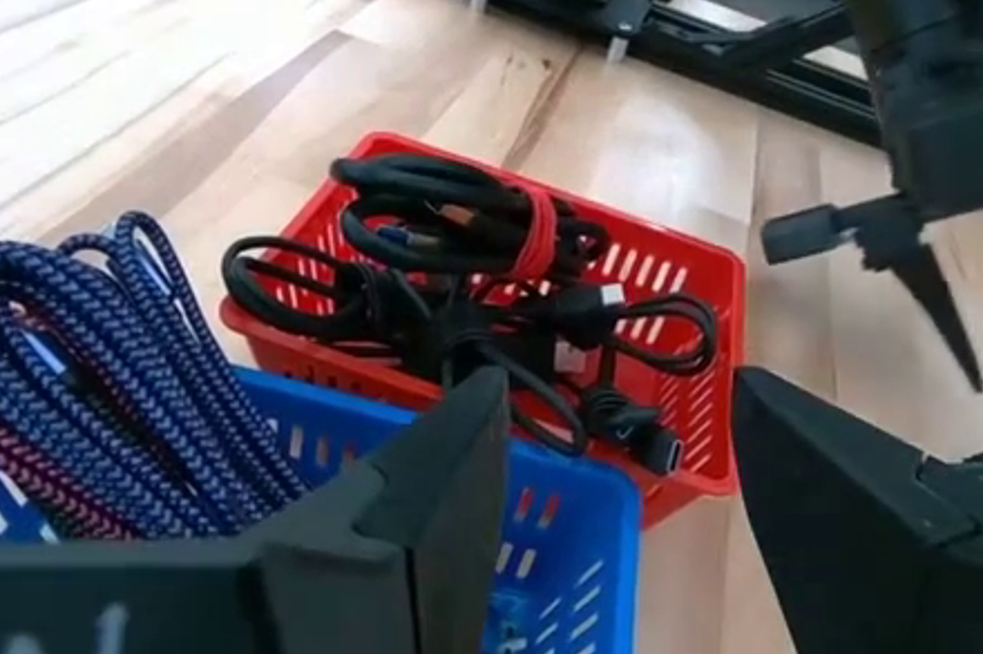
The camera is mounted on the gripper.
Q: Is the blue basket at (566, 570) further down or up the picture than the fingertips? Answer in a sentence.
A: The blue basket at (566, 570) is further down in the picture.
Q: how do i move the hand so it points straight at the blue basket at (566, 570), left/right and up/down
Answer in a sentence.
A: The horizontal and vertical correction to target the blue basket at (566, 570) is 0.9 cm to the left and 8.8 cm down.
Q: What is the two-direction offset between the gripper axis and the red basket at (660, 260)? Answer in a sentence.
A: Move the gripper 2.8 cm to the right and 3.4 cm down.
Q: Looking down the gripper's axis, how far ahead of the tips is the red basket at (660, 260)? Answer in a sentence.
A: The forward distance from the fingertips along the tool axis to the red basket at (660, 260) is 17.2 cm.
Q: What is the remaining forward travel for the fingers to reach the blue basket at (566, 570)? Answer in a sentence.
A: For the fingertips to be even with the blue basket at (566, 570), the arm must advance 6.3 cm.
